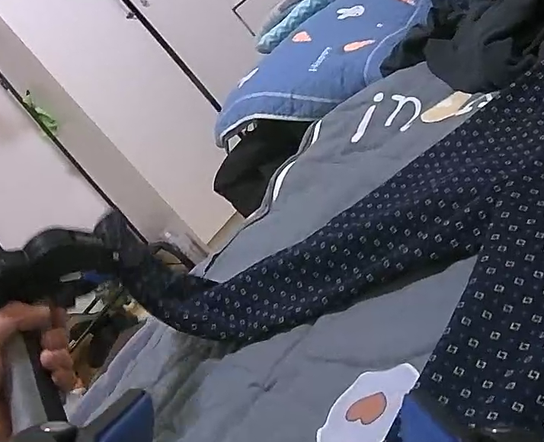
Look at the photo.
> Say the depth of the bed at 256,411. Roughly is fine.
About 40 centimetres.
> Find the distance between the point at 91,357 and the camera. Roughly is fine.
About 204 centimetres.
> the depth at the point at 295,71? Roughly is fine.
About 99 centimetres.
